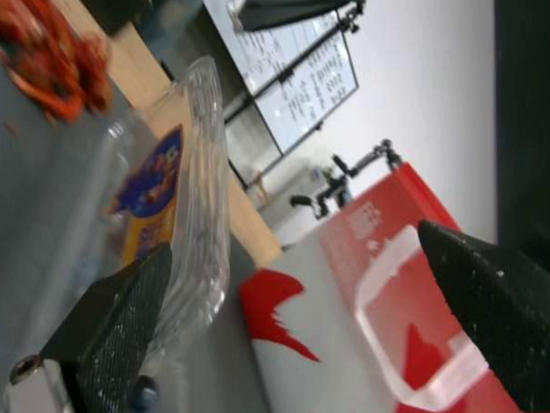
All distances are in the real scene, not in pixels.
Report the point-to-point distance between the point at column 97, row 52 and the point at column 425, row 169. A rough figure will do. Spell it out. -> three hundred sixty centimetres
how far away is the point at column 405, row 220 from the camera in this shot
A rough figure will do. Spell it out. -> thirty-eight centimetres
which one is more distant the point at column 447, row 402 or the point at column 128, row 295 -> the point at column 447, row 402
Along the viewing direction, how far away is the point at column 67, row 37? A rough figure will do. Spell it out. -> twenty-nine centimetres
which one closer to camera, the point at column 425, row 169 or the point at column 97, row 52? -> the point at column 97, row 52
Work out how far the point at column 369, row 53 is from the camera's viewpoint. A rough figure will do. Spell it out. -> two hundred eighty centimetres
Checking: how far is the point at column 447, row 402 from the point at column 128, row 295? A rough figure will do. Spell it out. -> thirty-one centimetres
